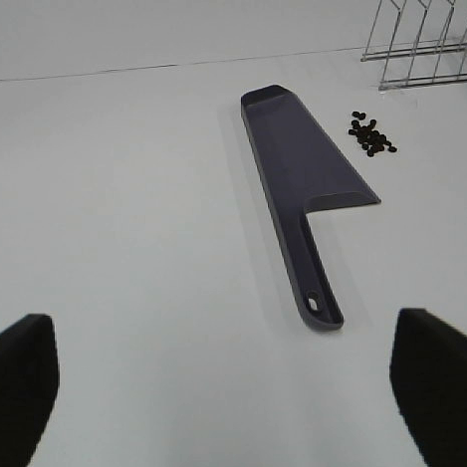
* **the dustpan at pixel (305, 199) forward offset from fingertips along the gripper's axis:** 364 mm.
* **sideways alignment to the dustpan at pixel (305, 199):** 87 mm to the right.
